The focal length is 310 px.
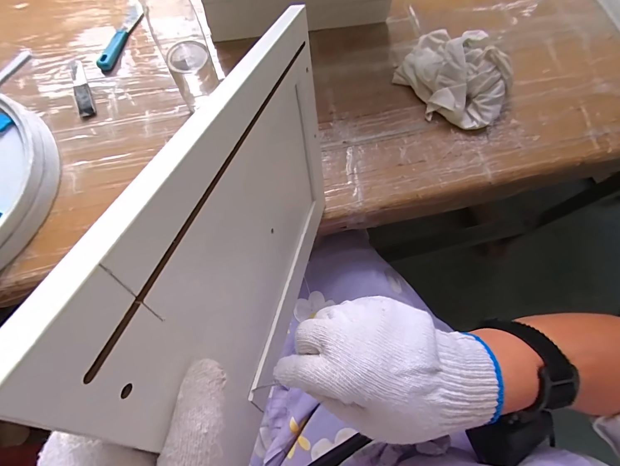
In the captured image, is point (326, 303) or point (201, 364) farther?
point (326, 303)

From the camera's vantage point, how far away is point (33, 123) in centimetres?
40.6

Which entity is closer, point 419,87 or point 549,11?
point 419,87

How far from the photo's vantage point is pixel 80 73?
0.47m

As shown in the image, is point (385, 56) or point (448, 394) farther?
point (385, 56)

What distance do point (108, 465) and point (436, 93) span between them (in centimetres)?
52.0

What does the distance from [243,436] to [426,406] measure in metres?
0.13

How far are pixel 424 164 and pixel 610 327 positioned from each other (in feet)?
0.88

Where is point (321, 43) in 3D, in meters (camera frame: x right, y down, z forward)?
(0.019, -0.320, 0.518)

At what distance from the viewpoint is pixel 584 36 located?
0.54 m

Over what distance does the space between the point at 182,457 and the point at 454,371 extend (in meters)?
0.15

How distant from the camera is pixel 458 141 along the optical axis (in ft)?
1.50

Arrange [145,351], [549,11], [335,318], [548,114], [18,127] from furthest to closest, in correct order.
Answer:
1. [549,11]
2. [548,114]
3. [18,127]
4. [335,318]
5. [145,351]

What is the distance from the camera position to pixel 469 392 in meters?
0.18

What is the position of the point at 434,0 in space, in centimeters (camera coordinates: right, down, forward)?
(23.0, -43.0, 56.8)

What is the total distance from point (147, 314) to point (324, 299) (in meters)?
0.37

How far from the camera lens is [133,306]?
0.10 meters

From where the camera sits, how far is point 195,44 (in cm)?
40.1

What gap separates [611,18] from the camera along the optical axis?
0.58m

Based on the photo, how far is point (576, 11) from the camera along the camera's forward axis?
22.57 inches

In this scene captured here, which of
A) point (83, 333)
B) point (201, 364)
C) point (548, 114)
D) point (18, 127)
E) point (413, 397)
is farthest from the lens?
point (548, 114)

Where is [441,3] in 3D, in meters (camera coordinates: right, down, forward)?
(0.242, -0.421, 0.562)
